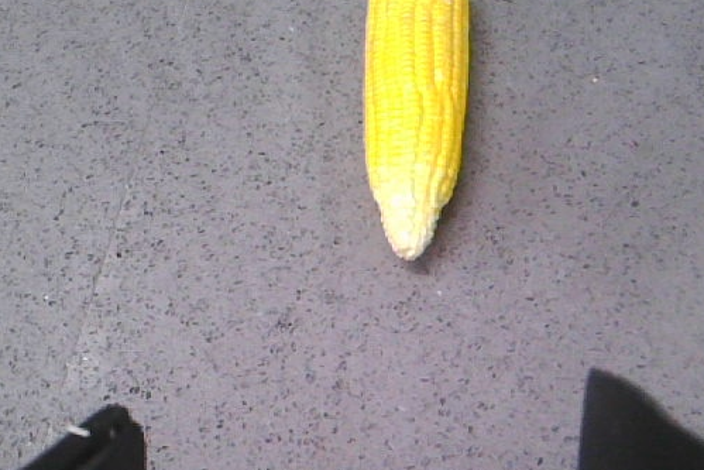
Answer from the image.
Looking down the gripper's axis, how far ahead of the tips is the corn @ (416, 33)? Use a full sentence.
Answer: In the gripper's forward direction, the gap from the tips to the corn @ (416, 33) measures 23.8 cm.
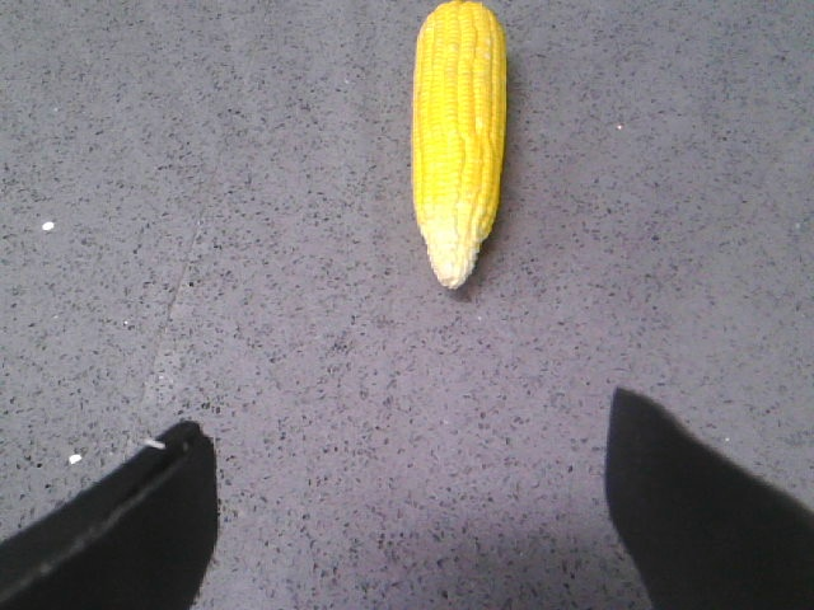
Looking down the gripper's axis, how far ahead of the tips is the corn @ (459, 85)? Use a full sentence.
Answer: In the gripper's forward direction, the gap from the tips to the corn @ (459, 85) measures 23.9 cm.
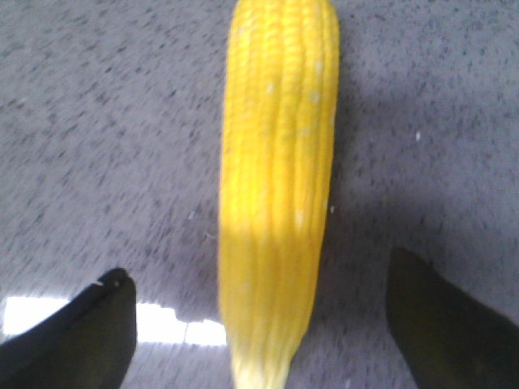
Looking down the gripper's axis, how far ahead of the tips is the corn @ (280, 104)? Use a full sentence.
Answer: In the gripper's forward direction, the gap from the tips to the corn @ (280, 104) measures 6.6 cm.
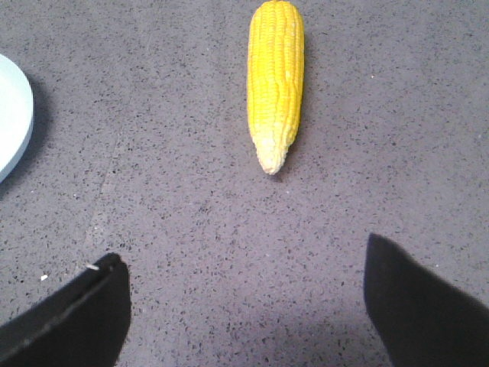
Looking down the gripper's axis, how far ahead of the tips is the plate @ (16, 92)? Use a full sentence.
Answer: In the gripper's forward direction, the gap from the tips to the plate @ (16, 92) measures 25.1 cm.
